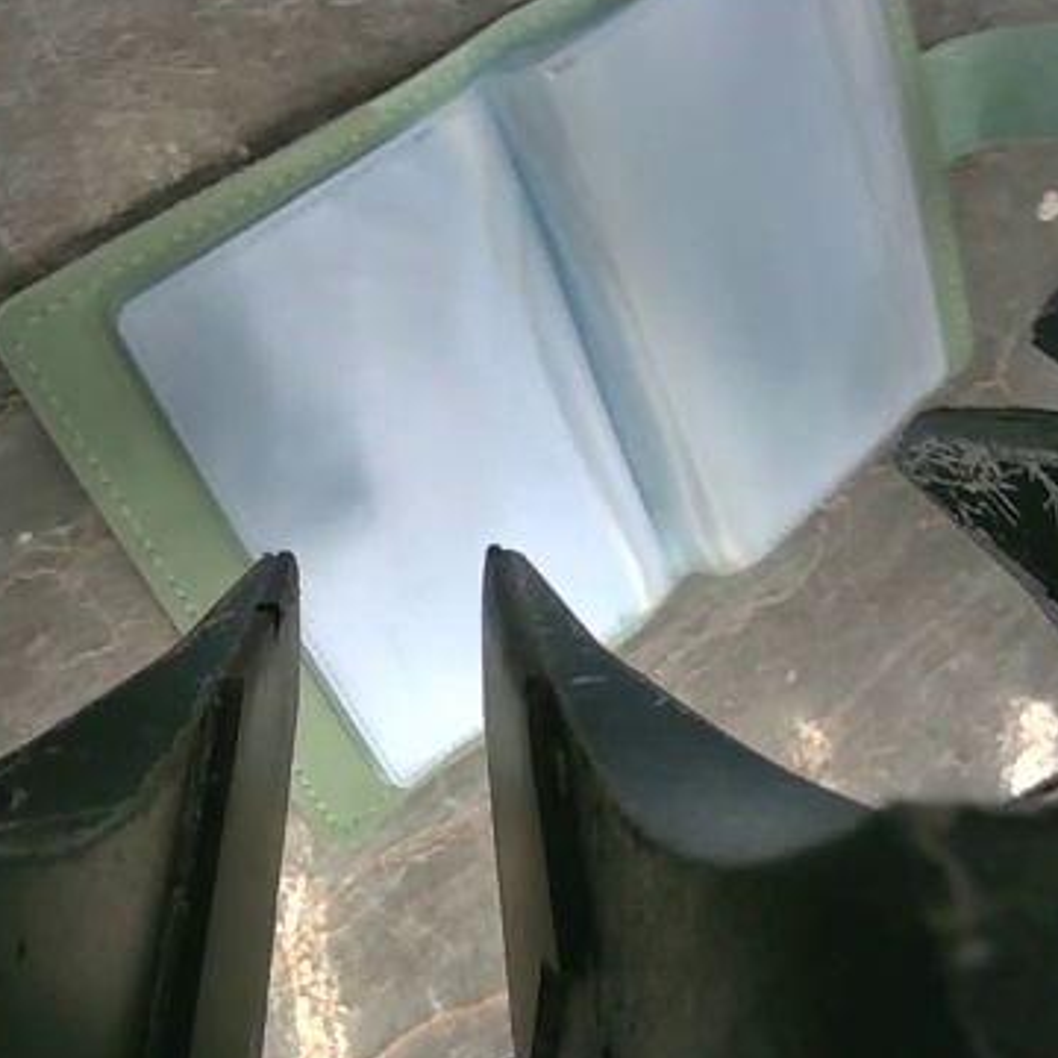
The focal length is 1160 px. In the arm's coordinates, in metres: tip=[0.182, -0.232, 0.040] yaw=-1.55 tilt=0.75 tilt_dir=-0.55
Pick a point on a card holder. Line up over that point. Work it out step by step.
Card holder: pixel (583, 304)
Where the gripper would land: (310, 532)
Gap right in the picture ≈ 0.044 m
Gap up in the picture ≈ 0.032 m
Picture right, in the arm's axes = (cos(yaw), sin(yaw)) = (cos(-1.55), sin(-1.55)) = (0.021, -1.000)
Picture up, in the arm's axes = (-sin(yaw), cos(yaw)) = (1.000, 0.021)
Move = gap right * picture right + gap up * picture up = 0.044 * (0.021, -1.000) + 0.032 * (1.000, 0.021) = (0.033, -0.043) m
Target = tip + move = (0.182, -0.232) + (0.033, -0.043) = (0.215, -0.275) m
Length of the move = sqrt(0.033^2 + (-0.043)^2) = 0.054 m
Lined up before moving (within 0.02 m)? 0.054 >= 0.02, so no
